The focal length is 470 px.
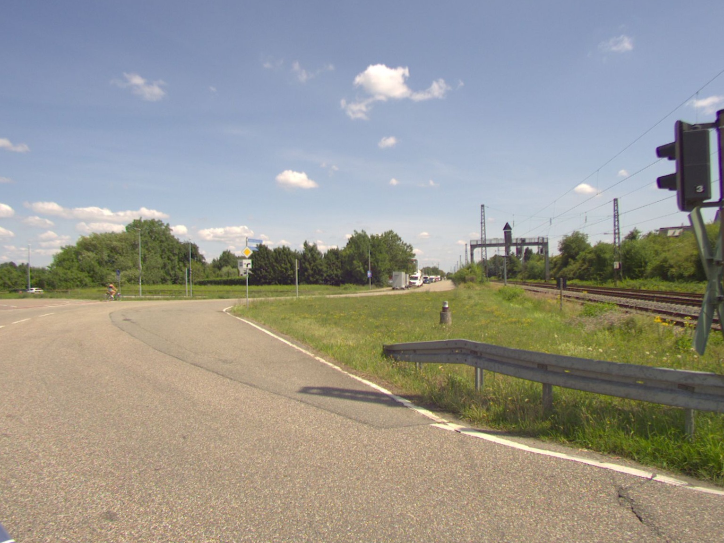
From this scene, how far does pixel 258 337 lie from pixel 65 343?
4941 millimetres

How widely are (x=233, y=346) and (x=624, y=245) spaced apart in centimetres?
6950

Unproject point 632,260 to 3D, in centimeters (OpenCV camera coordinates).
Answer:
(3665, -142, 6598)

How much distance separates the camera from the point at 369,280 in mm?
77845

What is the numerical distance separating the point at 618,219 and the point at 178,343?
6030 cm

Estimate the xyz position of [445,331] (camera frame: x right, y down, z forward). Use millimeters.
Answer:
(2603, 1828, 14963)

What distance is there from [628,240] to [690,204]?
7917 cm

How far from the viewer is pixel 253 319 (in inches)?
715

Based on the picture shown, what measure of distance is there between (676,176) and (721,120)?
55cm

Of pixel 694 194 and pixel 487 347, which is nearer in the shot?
pixel 694 194

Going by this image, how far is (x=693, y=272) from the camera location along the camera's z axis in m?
49.2

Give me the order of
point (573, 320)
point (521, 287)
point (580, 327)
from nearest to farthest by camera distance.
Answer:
point (580, 327) < point (573, 320) < point (521, 287)

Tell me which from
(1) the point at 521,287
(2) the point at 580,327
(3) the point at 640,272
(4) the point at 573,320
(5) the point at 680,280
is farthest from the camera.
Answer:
(3) the point at 640,272

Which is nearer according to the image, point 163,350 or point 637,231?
point 163,350

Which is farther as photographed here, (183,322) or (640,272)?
(640,272)

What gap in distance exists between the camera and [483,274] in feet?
205

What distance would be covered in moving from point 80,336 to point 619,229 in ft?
200

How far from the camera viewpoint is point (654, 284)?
52.0m

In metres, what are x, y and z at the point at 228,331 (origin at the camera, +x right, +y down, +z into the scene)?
(-4.07, 1.77, 14.20)

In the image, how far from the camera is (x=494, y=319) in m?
21.6

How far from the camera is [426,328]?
51.8ft

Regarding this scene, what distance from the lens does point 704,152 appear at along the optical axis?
4.22m

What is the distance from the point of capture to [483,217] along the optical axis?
6205 cm
